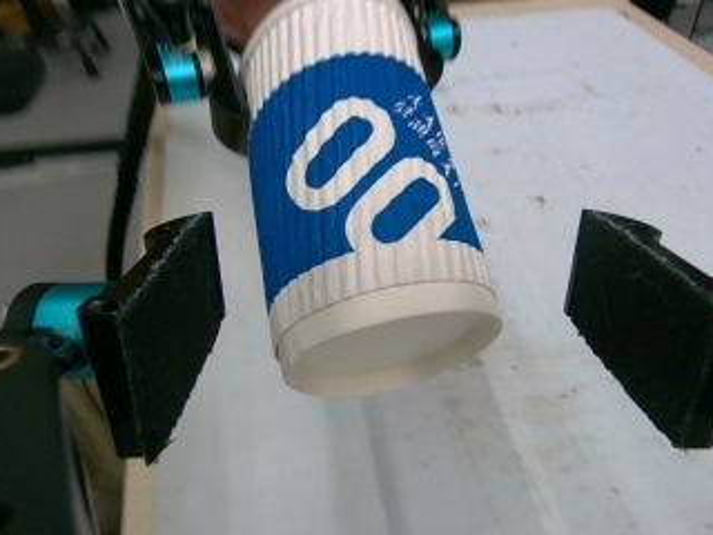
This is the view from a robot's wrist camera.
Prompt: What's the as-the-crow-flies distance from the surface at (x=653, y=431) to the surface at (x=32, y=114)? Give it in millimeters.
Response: 1968 mm

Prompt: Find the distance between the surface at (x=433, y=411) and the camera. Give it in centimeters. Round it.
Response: 24 cm

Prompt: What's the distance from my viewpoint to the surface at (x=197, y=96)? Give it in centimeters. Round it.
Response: 14 cm

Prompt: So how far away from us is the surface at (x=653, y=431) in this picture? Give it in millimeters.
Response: 231 mm

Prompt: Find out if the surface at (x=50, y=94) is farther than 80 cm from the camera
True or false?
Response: true

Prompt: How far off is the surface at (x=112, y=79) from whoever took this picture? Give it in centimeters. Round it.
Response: 180 cm

